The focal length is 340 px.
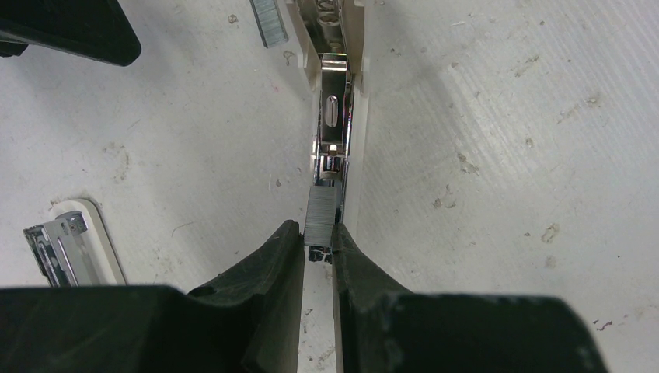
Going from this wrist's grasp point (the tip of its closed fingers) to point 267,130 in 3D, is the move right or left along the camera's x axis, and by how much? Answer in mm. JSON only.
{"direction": "left", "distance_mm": 29}

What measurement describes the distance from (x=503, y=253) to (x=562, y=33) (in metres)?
0.12

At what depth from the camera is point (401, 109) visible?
18.2 centimetres

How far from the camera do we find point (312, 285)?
0.672 feet

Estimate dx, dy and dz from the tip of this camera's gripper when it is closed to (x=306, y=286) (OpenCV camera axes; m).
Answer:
(-0.008, 0.041, 0.056)

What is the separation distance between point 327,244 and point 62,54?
0.657 feet

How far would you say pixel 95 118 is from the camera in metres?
0.20

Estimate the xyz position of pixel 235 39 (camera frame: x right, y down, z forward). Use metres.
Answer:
(-0.051, -0.085, 0.187)

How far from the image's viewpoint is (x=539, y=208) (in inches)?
7.15

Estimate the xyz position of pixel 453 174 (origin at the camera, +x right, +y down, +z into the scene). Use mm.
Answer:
(69, -9, 184)

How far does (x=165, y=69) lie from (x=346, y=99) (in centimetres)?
11.6

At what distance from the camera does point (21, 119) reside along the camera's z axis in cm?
21.1

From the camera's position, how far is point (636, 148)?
0.17m

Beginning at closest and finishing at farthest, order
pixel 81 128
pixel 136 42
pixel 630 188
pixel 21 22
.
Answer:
pixel 21 22
pixel 136 42
pixel 630 188
pixel 81 128

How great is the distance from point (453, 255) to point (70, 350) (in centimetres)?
18.9

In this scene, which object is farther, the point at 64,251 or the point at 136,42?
the point at 64,251

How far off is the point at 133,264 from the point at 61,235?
1.70 inches

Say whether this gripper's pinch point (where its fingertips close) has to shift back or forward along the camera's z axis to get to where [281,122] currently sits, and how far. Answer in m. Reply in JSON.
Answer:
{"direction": "forward", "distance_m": 0.042}

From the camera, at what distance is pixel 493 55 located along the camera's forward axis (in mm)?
173

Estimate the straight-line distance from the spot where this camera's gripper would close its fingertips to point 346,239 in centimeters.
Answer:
3.4

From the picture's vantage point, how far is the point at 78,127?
8.15 inches

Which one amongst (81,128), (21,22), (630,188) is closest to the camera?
(21,22)

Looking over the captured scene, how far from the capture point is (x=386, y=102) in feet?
0.60

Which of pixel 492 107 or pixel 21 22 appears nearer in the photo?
pixel 21 22

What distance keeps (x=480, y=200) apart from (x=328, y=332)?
0.12 meters

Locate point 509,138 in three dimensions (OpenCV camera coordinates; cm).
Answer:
(9.7, -2.8, 17.8)
